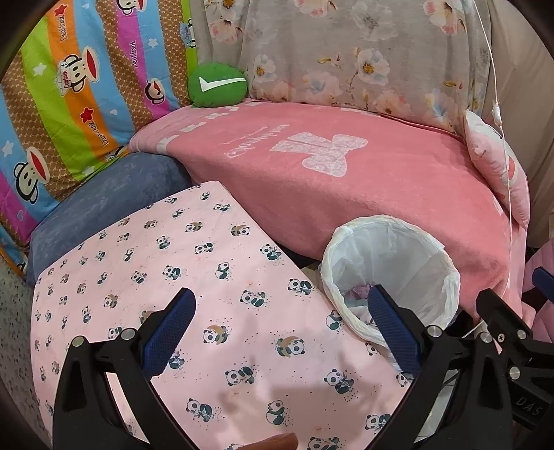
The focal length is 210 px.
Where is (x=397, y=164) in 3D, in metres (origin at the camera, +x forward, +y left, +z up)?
(0.480, -0.301, 0.163)

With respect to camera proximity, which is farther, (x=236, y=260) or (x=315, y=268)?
(x=315, y=268)

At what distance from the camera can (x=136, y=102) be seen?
706mm

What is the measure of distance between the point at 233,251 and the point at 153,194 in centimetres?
50.0

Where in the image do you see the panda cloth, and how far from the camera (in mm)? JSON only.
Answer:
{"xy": [194, 277], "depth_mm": 316}

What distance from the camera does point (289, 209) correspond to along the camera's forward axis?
0.505m

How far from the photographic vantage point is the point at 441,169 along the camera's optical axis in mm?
462

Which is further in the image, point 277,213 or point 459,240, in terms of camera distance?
point 277,213

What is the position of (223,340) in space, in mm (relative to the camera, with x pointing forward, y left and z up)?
(243, 76, -149)

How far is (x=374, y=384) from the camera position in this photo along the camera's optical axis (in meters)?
0.189

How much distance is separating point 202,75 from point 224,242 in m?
1.092

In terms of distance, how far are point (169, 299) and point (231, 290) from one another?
0.103m

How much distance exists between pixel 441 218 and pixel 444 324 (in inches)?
8.64

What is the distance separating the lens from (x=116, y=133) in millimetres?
698

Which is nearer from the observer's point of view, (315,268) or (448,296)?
(448,296)

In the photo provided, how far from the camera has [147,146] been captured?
0.743 meters

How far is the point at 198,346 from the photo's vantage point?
0.769 ft

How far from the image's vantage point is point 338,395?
7.31 inches
